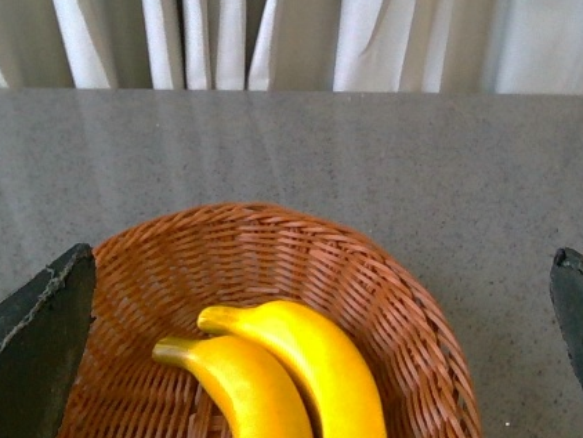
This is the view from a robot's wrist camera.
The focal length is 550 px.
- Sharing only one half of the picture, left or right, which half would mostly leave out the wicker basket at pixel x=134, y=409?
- Right.
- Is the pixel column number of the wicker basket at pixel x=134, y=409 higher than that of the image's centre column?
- No.
